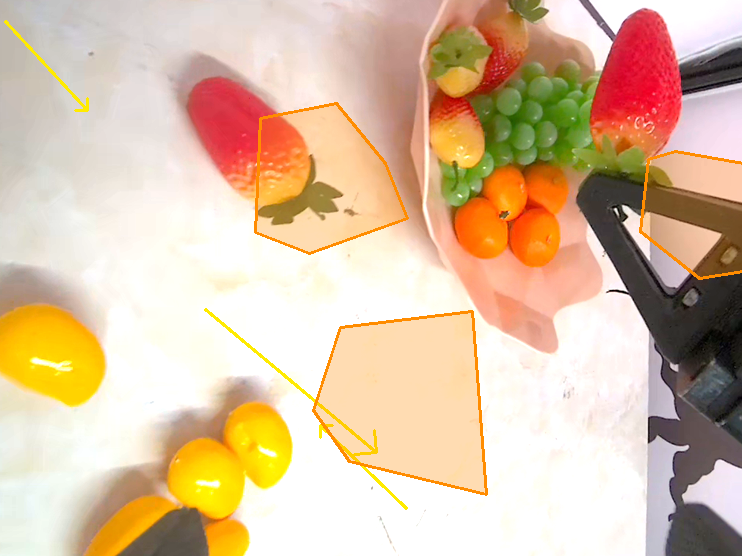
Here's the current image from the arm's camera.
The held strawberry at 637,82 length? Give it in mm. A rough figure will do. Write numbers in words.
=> fifty-five millimetres
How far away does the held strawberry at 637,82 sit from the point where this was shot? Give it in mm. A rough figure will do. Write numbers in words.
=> one hundred ninety-seven millimetres
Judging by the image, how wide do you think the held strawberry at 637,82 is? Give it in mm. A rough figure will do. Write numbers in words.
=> thirty-three millimetres
